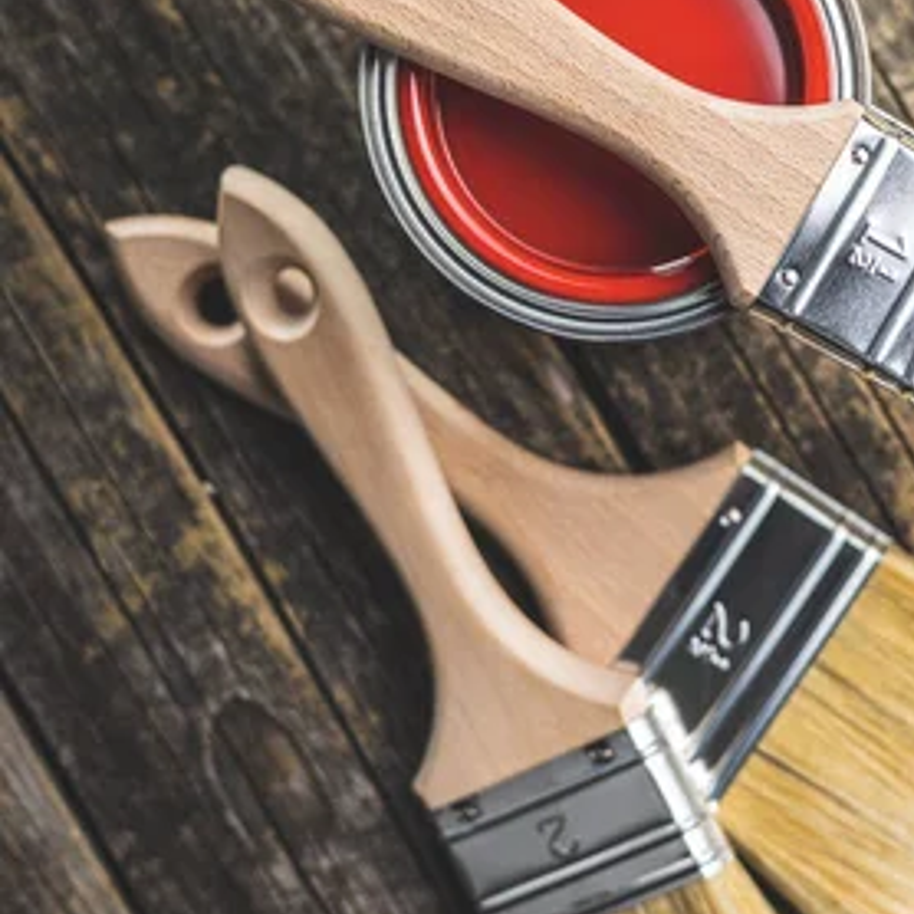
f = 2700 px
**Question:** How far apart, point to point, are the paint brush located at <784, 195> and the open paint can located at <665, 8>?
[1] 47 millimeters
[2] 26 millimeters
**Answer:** [1] 47 millimeters

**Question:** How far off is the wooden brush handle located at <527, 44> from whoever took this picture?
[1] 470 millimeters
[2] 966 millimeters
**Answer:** [1] 470 millimeters

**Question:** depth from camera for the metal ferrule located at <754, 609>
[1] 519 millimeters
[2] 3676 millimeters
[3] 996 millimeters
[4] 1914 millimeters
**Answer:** [1] 519 millimeters

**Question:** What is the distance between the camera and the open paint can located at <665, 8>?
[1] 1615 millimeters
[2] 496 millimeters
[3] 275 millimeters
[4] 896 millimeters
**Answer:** [2] 496 millimeters

